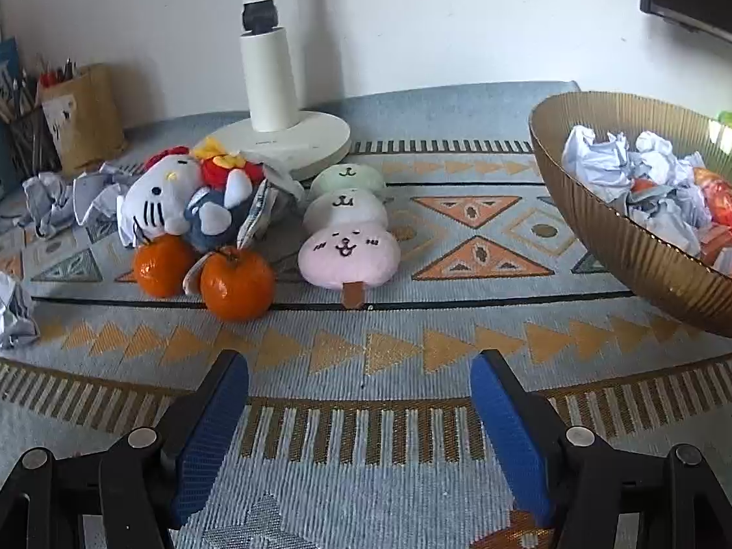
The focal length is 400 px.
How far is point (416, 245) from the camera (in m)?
0.256
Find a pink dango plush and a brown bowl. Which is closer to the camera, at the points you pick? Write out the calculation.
Pink dango plush: at (350, 256), depth ≈ 20.9 cm
Brown bowl: at (696, 295), depth ≈ 12.7 cm
Compare the depths: 12.7 < 20.9
Closer: brown bowl
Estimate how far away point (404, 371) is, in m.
0.181
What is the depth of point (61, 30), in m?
0.378
